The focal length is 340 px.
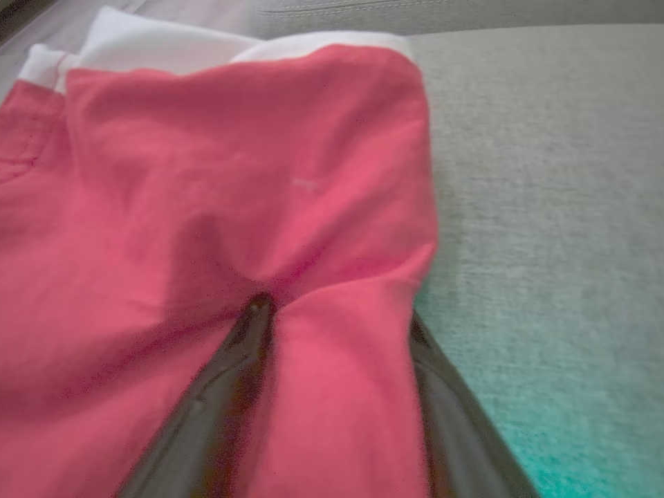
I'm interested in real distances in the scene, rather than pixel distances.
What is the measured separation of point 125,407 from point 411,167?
9.5cm

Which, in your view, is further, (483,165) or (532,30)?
(532,30)

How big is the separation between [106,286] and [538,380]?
0.12 m

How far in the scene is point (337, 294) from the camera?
0.09m

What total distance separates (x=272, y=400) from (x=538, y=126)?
0.469 feet

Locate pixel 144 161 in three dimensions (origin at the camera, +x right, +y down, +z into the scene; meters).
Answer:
(-0.050, -0.023, 0.092)

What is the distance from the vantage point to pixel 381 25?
362mm

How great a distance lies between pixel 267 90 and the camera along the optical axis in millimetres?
95

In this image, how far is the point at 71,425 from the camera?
7.8 cm

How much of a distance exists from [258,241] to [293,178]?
0.068 feet

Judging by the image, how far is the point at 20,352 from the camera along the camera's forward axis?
8.2 centimetres

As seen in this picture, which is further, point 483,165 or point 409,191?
point 483,165

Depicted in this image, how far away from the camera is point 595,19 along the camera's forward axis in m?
0.32

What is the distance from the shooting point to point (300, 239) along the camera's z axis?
0.304ft

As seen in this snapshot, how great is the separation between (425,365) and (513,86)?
145 millimetres

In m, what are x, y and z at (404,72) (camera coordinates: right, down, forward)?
(0.020, -0.048, 0.096)

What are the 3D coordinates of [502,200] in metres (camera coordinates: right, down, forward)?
(0.058, -0.016, 0.118)

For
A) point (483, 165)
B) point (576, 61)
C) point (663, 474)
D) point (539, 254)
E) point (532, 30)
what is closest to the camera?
point (663, 474)

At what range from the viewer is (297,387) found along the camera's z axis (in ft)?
0.25

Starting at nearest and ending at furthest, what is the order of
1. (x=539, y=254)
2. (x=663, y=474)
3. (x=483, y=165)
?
(x=663, y=474)
(x=539, y=254)
(x=483, y=165)

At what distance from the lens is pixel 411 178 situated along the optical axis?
0.303 ft

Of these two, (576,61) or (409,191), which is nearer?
(409,191)

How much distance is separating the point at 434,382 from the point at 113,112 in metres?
0.11
